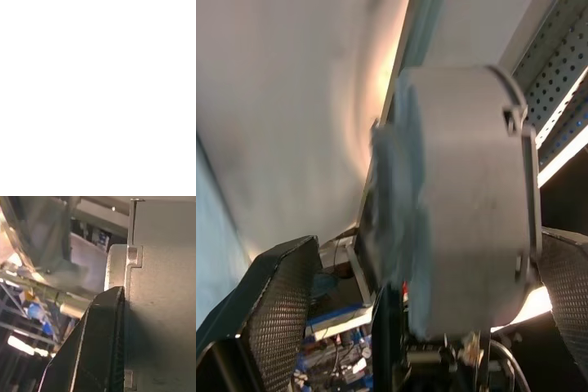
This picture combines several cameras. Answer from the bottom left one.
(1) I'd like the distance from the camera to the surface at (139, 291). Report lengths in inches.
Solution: 3.7
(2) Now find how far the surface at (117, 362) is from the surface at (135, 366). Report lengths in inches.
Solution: 1.0
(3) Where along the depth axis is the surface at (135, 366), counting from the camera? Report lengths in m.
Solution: 0.095
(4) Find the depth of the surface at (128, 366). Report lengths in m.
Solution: 0.095
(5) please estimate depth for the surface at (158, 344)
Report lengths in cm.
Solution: 9.2
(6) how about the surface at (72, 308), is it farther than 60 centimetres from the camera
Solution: yep
